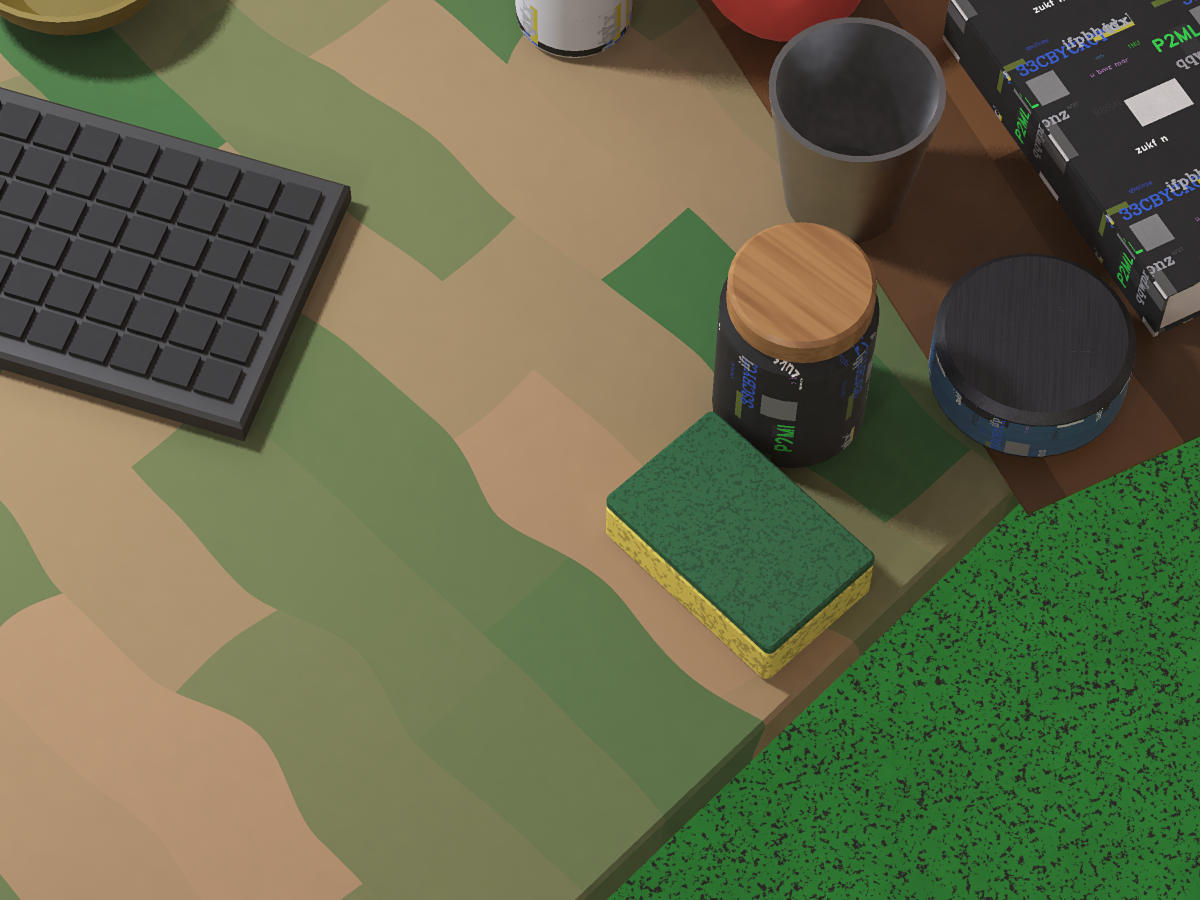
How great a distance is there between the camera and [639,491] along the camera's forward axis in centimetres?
136.5

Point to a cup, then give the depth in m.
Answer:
[853, 113], 1.463 m

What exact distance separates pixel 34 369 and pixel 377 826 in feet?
0.837

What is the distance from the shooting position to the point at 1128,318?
1403 millimetres

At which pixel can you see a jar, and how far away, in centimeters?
(796,342), 131.9 centimeters

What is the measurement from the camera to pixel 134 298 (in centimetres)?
142.6

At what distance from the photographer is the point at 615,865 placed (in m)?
1.317

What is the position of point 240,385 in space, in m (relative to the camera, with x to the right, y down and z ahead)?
(-0.152, -0.027, 1.407)

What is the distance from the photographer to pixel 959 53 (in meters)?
1.503

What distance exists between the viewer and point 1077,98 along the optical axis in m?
1.460

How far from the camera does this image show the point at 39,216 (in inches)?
57.01

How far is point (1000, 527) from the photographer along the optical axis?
2.386 metres

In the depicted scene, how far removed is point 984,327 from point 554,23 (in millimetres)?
245

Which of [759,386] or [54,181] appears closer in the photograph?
[759,386]

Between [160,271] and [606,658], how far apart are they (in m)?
0.261

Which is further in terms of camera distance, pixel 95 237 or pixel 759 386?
pixel 95 237

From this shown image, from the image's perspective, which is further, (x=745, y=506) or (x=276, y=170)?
(x=276, y=170)

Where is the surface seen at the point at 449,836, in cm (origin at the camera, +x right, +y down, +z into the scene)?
(-6.0, 15.4, 132.2)
